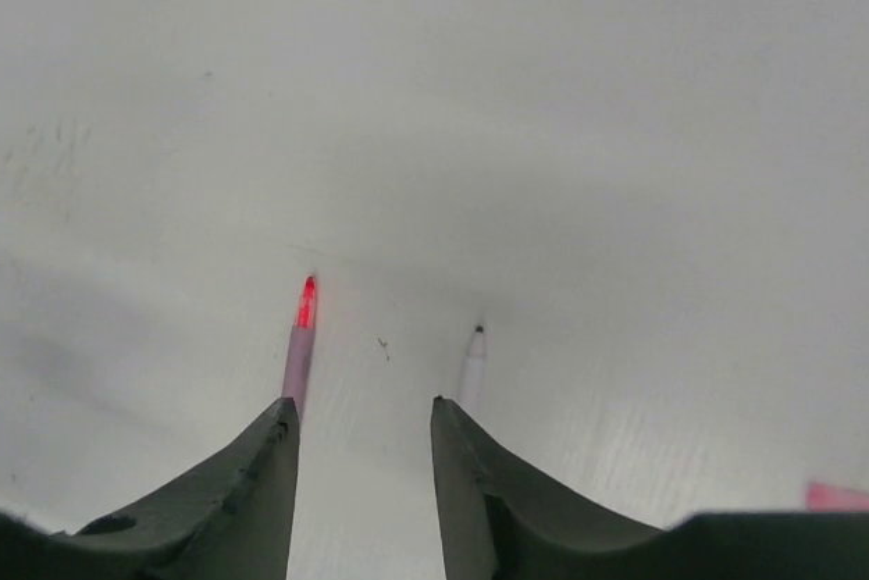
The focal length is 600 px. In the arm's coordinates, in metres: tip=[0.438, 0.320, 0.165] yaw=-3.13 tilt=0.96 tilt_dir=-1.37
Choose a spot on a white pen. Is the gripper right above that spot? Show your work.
White pen: pixel (476, 355)
Going straight down, the gripper lands at: (446, 392)
Offset right in the picture ≈ 0.014 m
Offset up in the picture ≈ 0.018 m
Picture right, in the arm's axes = (cos(yaw), sin(yaw)) = (cos(-3.13), sin(-3.13)) = (-1.000, -0.012)
Picture up, in the arm's axes = (-sin(yaw), cos(yaw)) = (0.012, -1.000)
Move = offset right * picture right + offset up * picture up = 0.014 * (-1.000, -0.012) + 0.018 * (0.012, -1.000) = (-0.014, -0.018) m
Goal = tip + move = (0.438, 0.320) + (-0.014, -0.018) = (0.424, 0.302) m
Length of the move = sqrt((-0.014)^2 + (-0.018)^2) = 0.023 m
Lined up (within 0.02 m)? 0.023 >= 0.02, so no
